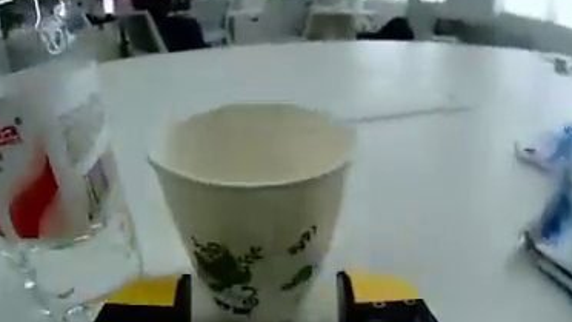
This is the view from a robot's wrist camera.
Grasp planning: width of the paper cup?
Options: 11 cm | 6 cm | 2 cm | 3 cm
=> 6 cm
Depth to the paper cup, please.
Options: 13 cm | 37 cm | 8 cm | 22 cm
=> 13 cm
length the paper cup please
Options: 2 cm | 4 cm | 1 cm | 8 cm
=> 8 cm
